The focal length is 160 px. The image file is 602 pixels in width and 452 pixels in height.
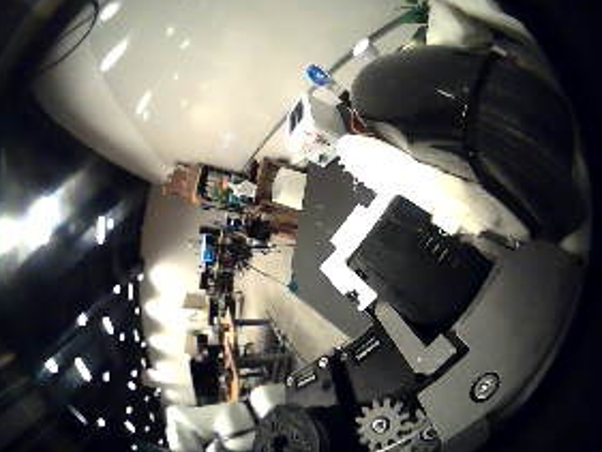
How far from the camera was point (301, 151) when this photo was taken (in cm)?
56.5

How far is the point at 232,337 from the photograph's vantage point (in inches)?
76.69

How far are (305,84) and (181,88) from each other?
71.7cm

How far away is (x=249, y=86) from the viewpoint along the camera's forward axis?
0.62 meters

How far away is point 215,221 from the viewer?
5.21 m

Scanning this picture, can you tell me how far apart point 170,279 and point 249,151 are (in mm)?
5769

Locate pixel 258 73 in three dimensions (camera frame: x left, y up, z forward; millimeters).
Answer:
(191, 684, 533)

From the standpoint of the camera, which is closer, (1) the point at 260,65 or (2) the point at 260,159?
(1) the point at 260,65

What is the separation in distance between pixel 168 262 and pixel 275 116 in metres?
6.02

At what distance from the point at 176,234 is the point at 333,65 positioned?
605.5 centimetres

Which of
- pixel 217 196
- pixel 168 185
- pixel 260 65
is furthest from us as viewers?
pixel 168 185

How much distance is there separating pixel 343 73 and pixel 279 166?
994 millimetres

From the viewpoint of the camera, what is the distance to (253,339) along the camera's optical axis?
3.36 meters

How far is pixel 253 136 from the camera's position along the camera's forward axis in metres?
1.11

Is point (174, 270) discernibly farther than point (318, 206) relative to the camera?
Yes

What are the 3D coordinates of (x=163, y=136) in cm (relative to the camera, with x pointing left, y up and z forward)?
(133.4, 85.0, 111.7)

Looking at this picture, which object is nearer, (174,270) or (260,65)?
(260,65)

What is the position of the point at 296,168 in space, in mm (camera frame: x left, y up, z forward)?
(40, 564, 1531)

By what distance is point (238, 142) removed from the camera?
1238 mm

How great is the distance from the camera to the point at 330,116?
534 mm

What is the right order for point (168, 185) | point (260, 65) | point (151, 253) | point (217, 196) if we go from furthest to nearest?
point (151, 253) → point (168, 185) → point (217, 196) → point (260, 65)

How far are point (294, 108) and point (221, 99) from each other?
50.3cm

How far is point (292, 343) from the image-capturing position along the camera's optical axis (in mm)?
2022
